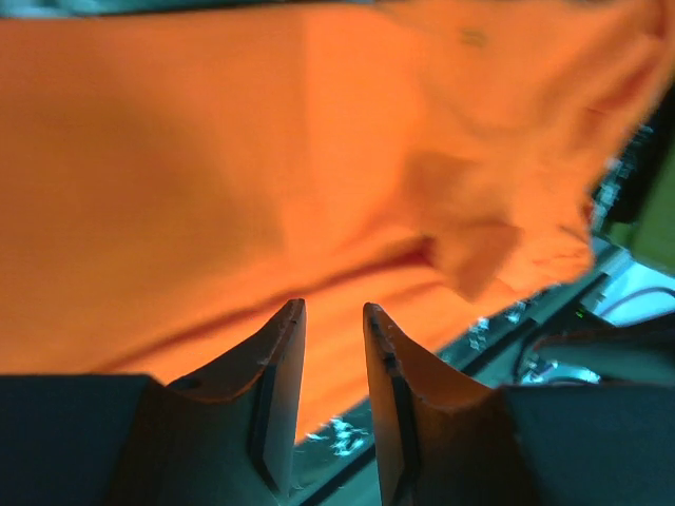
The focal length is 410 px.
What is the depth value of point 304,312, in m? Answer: 0.134
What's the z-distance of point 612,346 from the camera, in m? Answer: 0.178
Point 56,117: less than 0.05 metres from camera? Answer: No.
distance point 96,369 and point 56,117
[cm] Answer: 8.6
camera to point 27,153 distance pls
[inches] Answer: 4.0
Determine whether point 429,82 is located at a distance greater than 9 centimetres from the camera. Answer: Yes.
